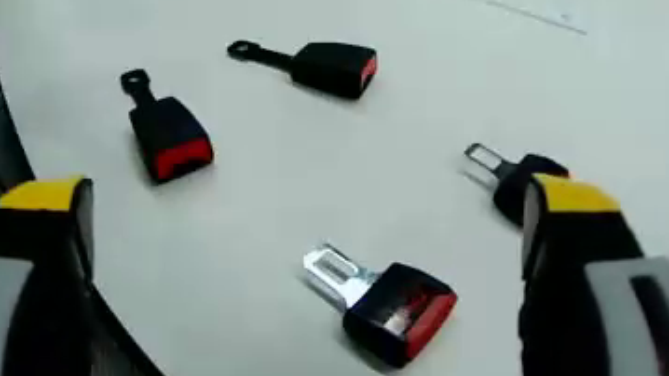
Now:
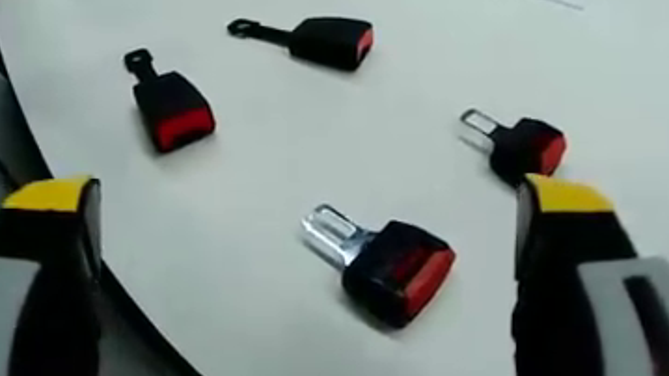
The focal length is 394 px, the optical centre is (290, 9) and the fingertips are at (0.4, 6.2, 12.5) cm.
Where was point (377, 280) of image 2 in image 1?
[377, 322]
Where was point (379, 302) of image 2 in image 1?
[379, 343]
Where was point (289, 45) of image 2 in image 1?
[291, 70]
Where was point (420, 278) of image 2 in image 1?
[421, 322]
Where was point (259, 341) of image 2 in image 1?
out of view
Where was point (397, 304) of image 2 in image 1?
[398, 346]
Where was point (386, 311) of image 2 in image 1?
[386, 352]
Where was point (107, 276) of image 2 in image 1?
[101, 303]
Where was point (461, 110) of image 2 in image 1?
[465, 144]
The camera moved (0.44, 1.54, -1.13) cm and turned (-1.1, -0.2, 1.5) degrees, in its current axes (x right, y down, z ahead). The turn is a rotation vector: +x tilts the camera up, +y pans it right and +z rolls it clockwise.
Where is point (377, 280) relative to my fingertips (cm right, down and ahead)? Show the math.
Match in image 1: (377, 322)
Lens distortion: too large to triangulate
Depth ≈ 15.4 cm
Right of the camera ≈ 4.2 cm
Down from the camera ≈ 13.1 cm
From the fingertips = (right, down, depth) - fingertips = (4.2, 13.1, 15.4) - (0.4, 6.2, 12.5) = (3.8, 6.9, 2.9) cm
Between the fingers? no
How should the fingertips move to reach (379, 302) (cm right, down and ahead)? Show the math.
Match in image 1: (379, 343)
Lens distortion: too large to triangulate
Depth ≈ 14.8 cm
Right of the camera ≈ 4.3 cm
Down from the camera ≈ 14.2 cm
From the fingertips = (right, down, depth) - fingertips = (4.3, 14.2, 14.8) - (0.4, 6.2, 12.5) = (3.9, 8.0, 2.3) cm
Between the fingers? no
